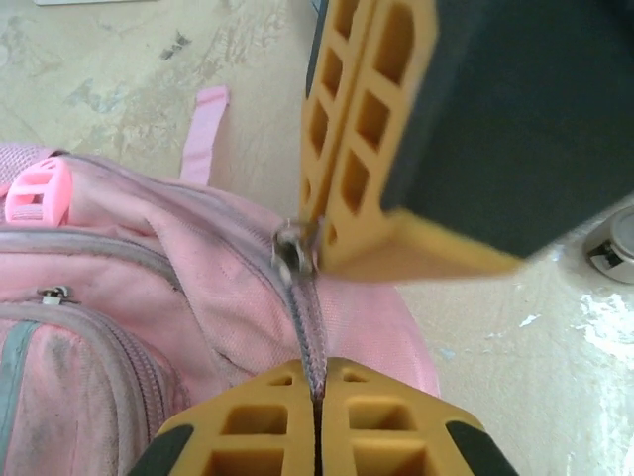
distance camera the point at (470, 373)
Report lengths in mm.
=> 191 millimeters.
The point at (309, 394) — depth? Report lengths in mm.
=> 74 millimeters.
How far do you reckon the point at (525, 235) is from the point at (194, 236)? Report lengths in mm.
=> Around 88 millimeters.
